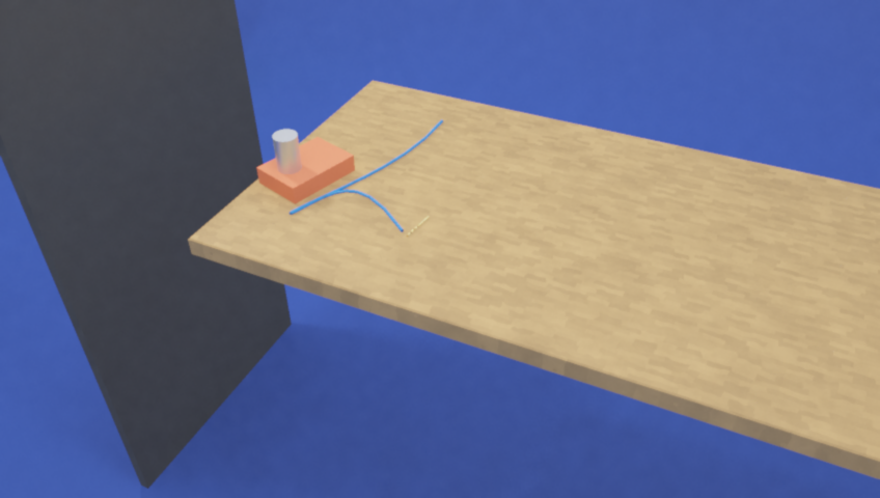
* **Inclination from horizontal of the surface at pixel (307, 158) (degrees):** 1
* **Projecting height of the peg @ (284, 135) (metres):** 0.056
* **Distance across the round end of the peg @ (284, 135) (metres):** 0.036
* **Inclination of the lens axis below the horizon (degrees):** 39
